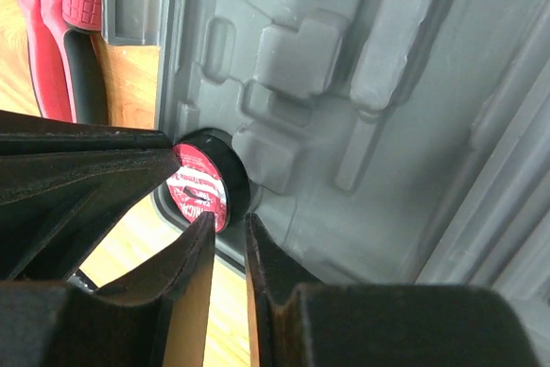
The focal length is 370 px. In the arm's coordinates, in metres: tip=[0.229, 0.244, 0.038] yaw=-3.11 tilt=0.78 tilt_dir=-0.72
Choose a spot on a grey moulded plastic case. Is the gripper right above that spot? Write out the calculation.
Grey moulded plastic case: at (374, 81)
Going straight down, the gripper lands at: (229, 221)
Offset right in the image ≈ 0.049 m
Offset up in the image ≈ 0.058 m
Image right, in the arm's axes = (cos(yaw), sin(yaw)) = (cos(-3.11), sin(-3.11)) = (-1.000, -0.032)
Image up, in the arm's axes = (-sin(yaw), cos(yaw)) = (0.032, -1.000)
Move = offset right · image right + offset up · image up = 0.049 · (-1.000, -0.032) + 0.058 · (0.032, -1.000) = (-0.047, -0.060) m
New position = tip + move = (0.229, 0.244) + (-0.047, -0.060) = (0.182, 0.184) m
Distance to move = √((-0.047)² + (-0.060)²) = 0.076 m
Lined up (within 0.02 m)? 0.076 ≥ 0.02, so no
